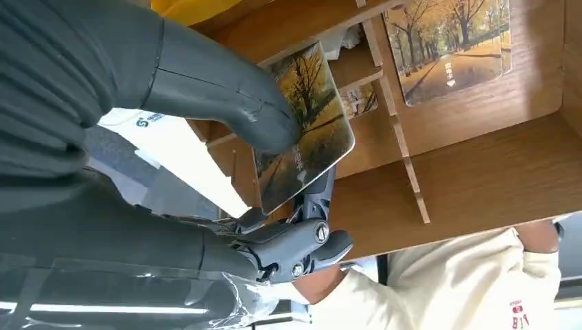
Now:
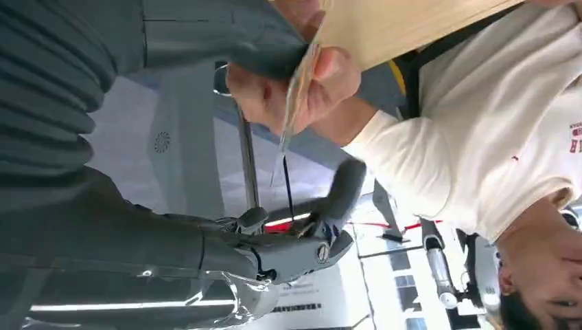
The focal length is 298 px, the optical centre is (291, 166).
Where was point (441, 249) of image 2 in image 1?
out of view
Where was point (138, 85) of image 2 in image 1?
[124, 181]
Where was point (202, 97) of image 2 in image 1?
[185, 208]
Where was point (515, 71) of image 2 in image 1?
[463, 254]
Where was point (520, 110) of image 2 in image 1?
[469, 289]
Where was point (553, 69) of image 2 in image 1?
[492, 255]
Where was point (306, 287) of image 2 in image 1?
out of view
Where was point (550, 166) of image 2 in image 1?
out of view
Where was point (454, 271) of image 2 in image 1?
out of view
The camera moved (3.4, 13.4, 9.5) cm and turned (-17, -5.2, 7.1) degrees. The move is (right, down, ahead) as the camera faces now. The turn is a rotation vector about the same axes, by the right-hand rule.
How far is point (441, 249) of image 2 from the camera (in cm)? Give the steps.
Match in image 1: out of view, so can't triangulate
Depth ≈ 159.1 cm
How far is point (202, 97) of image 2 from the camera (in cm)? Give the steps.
Match in image 1: (185, 208)
Lens distortion: small
With the camera's turn undone = (185, 208) rotated by (17, 5.2, -7.1) degrees = (215, 130)
Shift in y = 130 − 97 = 33 px
Pixels from centre = 130 − 166 = -36 px
Depth = (focal length × move down − pixels from centre × move ahead) ÷ shift = (298 × 13.4 − (-36) × 9.5) ÷ 33 = (3993.2 − (-342)) ÷ 33 = 4335.2 ÷ 33 = 131.4 cm
